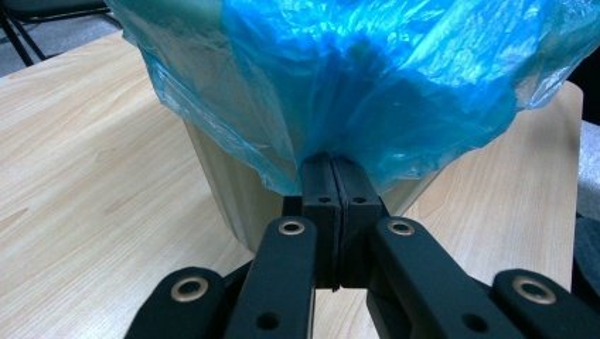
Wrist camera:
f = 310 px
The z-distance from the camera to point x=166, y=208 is 26 centimeters.
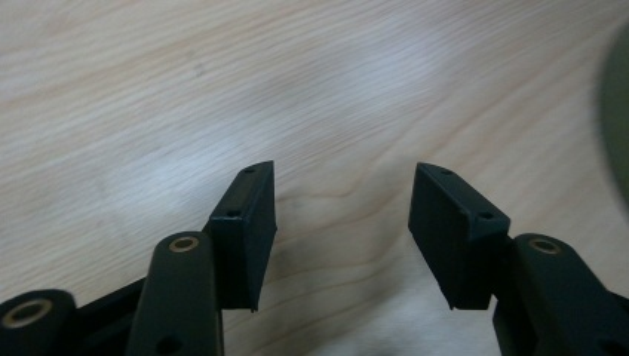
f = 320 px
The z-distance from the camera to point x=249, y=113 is 12 centimeters.
